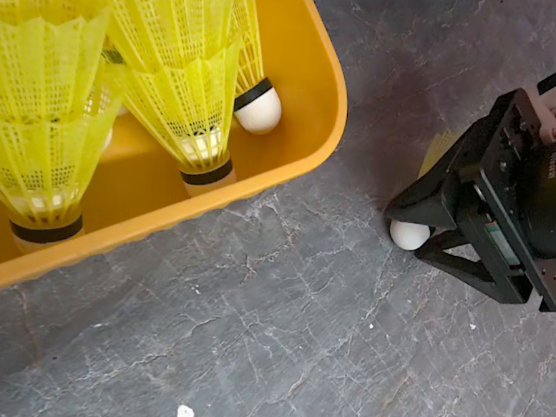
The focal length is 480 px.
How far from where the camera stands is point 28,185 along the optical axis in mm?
189

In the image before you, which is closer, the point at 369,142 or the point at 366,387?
the point at 366,387

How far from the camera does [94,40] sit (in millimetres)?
180

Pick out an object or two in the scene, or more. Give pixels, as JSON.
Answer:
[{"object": "orange-yellow storage box", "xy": [303, 152]}]

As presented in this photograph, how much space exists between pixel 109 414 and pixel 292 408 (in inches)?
3.66

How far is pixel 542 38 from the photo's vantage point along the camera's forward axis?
0.511 meters

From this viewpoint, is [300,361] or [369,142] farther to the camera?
[369,142]

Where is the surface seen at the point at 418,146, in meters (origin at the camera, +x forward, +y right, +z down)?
(0.371, 0.110, -0.043)

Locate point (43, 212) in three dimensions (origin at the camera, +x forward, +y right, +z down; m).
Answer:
(0.203, -0.088, 0.004)

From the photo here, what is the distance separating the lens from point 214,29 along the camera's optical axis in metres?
0.213

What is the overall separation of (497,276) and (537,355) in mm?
161

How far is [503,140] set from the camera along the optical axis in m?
0.236

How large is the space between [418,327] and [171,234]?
0.561ft

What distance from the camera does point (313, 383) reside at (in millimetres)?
268

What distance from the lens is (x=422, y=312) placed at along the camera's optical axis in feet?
1.052

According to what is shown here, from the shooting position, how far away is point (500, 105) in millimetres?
253

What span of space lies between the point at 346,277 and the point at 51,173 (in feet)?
0.578

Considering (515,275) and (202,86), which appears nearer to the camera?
(202,86)
